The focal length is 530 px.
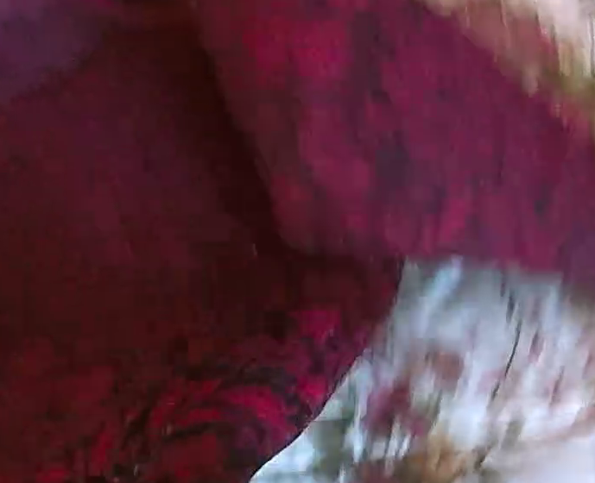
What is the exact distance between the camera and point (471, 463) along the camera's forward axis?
17.5 centimetres

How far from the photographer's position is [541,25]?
0.391 meters

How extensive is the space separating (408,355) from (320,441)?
0.162 ft

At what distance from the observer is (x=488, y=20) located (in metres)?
0.398

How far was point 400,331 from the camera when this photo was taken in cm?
21.5

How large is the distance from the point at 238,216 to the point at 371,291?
0.072 m

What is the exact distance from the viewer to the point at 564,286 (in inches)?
8.83

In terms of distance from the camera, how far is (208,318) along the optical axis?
0.211m

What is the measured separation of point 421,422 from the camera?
0.620 feet

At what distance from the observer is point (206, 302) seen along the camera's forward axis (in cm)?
21.6

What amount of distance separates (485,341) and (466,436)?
0.140ft

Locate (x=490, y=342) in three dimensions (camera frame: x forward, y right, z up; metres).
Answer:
(0.208, 0.081, -0.036)

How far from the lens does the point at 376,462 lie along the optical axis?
181mm

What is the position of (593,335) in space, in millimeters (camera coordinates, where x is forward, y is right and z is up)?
(205, 132, -31)

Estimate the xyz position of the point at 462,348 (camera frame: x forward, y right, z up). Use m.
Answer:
(0.207, 0.068, -0.039)
